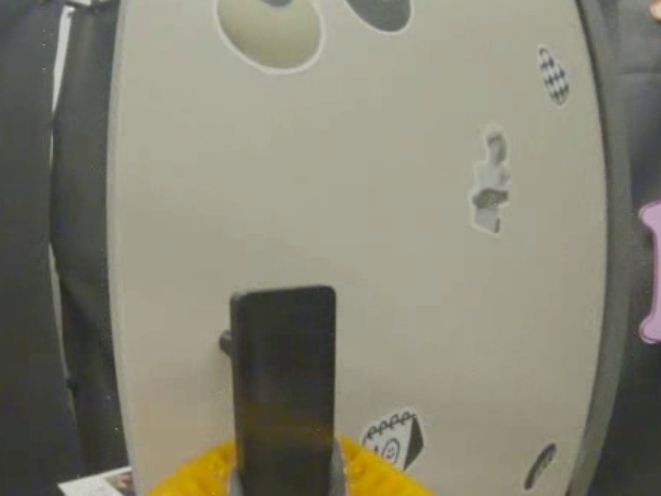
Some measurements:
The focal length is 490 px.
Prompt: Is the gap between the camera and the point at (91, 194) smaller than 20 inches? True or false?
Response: False.

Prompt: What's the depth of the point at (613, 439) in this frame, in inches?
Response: 32.2

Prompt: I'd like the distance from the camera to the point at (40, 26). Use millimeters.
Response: 965

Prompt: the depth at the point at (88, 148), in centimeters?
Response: 103.3

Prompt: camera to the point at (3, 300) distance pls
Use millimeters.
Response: 910

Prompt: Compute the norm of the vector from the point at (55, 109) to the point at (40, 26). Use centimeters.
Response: 27.5

